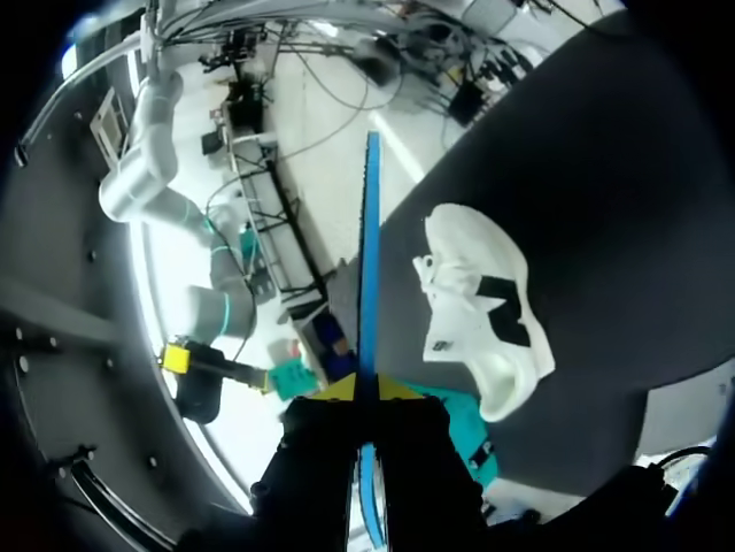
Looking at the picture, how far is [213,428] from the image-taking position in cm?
227.6

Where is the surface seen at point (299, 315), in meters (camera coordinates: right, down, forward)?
(-0.787, 0.380, 2.661)

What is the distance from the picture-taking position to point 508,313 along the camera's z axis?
252 millimetres

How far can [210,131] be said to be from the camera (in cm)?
310.0

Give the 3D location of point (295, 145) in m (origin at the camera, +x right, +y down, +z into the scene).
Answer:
(-0.909, -1.704, 2.592)

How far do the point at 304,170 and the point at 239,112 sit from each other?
1939 millimetres

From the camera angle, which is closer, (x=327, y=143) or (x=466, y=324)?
(x=466, y=324)

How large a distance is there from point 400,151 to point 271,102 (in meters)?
2.868

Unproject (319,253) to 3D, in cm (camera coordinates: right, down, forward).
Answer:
(-63.7, -37.4, 312.2)

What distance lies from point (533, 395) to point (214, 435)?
3542mm

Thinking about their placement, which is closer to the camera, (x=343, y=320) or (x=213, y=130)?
(x=343, y=320)

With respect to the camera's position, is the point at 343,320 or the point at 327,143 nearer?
the point at 343,320

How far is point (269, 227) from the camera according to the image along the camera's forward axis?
3248mm

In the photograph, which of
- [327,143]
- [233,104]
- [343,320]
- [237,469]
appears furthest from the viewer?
[233,104]

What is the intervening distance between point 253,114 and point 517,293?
4.369 meters

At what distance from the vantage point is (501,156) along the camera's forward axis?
235 millimetres

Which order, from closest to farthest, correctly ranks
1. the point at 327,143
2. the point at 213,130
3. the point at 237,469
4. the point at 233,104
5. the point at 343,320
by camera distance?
the point at 343,320, the point at 327,143, the point at 237,469, the point at 233,104, the point at 213,130

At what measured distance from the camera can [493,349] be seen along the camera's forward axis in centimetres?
23.9

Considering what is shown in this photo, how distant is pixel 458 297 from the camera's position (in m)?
0.265

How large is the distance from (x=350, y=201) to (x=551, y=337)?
6.611 feet

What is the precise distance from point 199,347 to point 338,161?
208.8 cm

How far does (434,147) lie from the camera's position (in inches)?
44.99

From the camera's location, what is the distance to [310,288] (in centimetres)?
315.5
